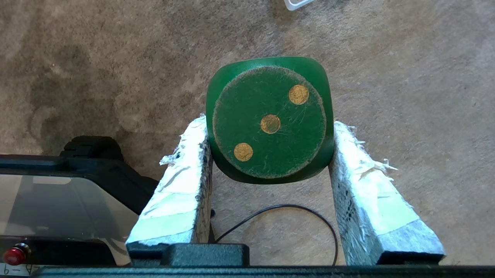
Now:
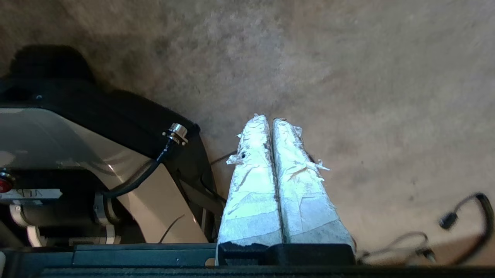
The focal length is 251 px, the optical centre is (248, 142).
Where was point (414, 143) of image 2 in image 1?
[442, 212]
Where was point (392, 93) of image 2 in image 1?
[405, 152]
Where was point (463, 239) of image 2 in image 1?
out of view
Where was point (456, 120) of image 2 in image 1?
[481, 185]
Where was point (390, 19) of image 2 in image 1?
[388, 81]
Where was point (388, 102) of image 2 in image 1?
[403, 161]
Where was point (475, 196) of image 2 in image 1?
out of view
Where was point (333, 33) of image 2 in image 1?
[339, 92]
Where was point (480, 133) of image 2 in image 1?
out of view
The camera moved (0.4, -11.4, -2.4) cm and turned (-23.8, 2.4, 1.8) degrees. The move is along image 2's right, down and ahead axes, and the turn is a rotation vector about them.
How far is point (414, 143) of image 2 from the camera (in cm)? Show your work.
In image 1: (442, 212)
Lens distortion: small
Without the rotation = (442, 212) rotated by (23.8, -2.4, -1.8) degrees = (422, 100)
Parallax in y = 100 - 143 = -43 px
Pixels from centre = 100 - 142 = -42 px
Depth = (focal length * move down - pixels from centre * move ahead) / parallax = (251 * (-11.4) - (-42) * (-2.4)) / (-43) = (-2861.4 - 100.8) / (-43) = -2962.2 / (-43) = 68.9 cm
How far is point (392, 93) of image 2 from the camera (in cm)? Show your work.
In image 1: (405, 152)
Lens distortion: small
Without the rotation = (405, 152) rotated by (23.8, -2.4, -1.8) degrees = (401, 39)
Parallax in y = 39 - 93 = -54 px
Pixels from centre = 39 - 142 = -103 px
Depth = (focal length * move down - pixels from centre * move ahead) / parallax = (251 * (-11.4) - (-103) * (-2.4)) / (-54) = (-2861.4 - 247.2) / (-54) = -3108.6 / (-54) = 57.6 cm
